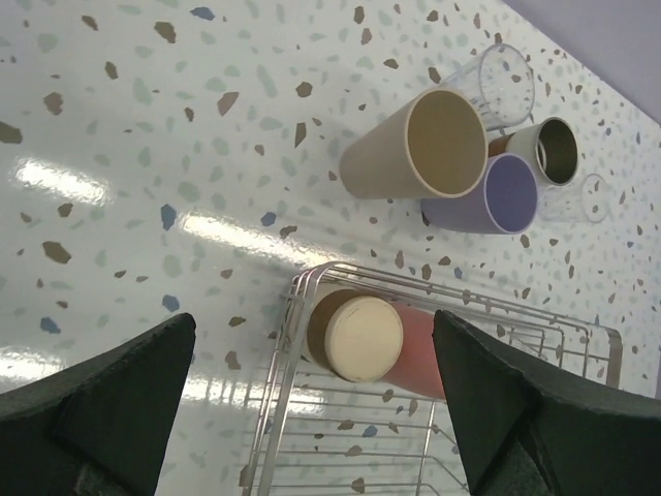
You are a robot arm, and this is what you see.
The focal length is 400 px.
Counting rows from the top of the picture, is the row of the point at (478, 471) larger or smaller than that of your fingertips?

larger

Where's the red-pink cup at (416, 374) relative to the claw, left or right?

right

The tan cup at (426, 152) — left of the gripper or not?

no

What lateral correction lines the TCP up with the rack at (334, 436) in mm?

5 mm to the right

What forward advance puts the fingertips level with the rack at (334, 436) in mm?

52 mm

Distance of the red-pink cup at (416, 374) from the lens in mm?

320 mm

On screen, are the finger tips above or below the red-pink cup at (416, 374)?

above

